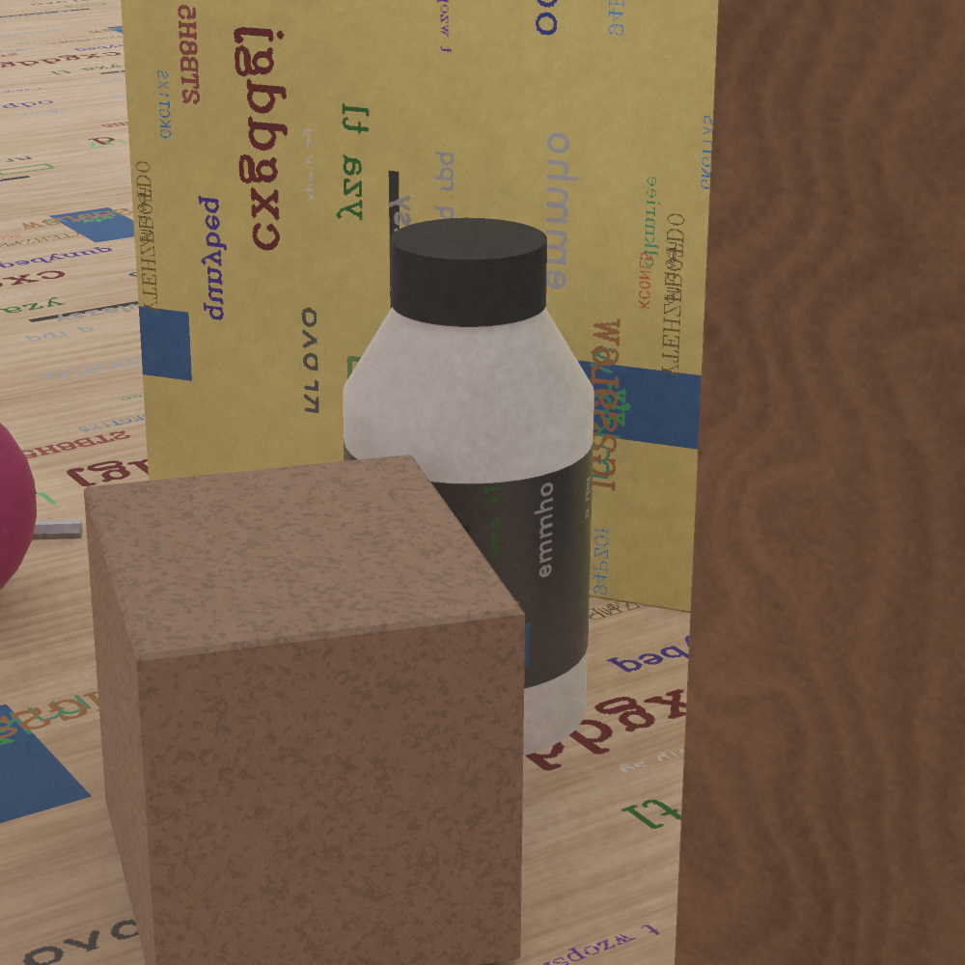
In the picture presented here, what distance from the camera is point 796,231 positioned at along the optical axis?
23.9 cm

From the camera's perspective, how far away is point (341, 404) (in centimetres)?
49.7

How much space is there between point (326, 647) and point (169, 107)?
0.657ft

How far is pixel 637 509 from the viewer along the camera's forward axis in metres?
0.48

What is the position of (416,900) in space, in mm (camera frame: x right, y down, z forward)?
(-11, 68, 348)

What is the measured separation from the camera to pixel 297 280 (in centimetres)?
49.0

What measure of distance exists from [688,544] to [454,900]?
149mm

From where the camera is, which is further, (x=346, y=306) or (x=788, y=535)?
(x=346, y=306)

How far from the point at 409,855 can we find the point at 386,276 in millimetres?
174

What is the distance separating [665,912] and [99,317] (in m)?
0.38

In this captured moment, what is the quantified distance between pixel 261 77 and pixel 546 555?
13.8 cm

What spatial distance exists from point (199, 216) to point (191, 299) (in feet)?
0.07

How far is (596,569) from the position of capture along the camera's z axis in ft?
1.60

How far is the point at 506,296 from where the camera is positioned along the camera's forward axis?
39.7 cm

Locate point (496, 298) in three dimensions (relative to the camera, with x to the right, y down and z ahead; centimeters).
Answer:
(0.3, -3.4, 39.6)

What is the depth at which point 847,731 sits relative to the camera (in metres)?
0.26

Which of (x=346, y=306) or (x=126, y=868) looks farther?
(x=346, y=306)

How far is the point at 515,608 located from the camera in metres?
0.33

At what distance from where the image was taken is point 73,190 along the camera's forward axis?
843mm

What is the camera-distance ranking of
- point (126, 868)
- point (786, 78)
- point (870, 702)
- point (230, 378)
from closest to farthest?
point (786, 78)
point (870, 702)
point (126, 868)
point (230, 378)

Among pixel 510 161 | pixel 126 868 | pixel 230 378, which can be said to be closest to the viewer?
pixel 126 868

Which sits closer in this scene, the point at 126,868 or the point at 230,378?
the point at 126,868

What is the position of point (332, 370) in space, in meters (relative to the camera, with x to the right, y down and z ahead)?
(-0.035, -0.026, 0.495)
